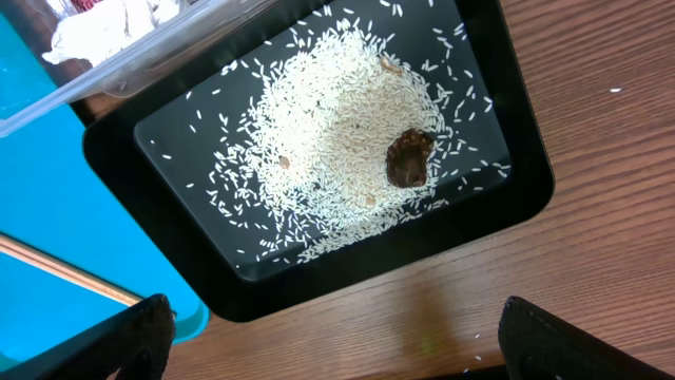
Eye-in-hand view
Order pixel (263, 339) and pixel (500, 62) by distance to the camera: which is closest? pixel (500, 62)
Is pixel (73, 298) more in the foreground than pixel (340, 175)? no
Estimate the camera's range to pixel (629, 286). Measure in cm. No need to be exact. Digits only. 28
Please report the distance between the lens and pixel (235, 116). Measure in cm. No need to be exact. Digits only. 25
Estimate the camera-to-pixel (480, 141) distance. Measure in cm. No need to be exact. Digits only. 24
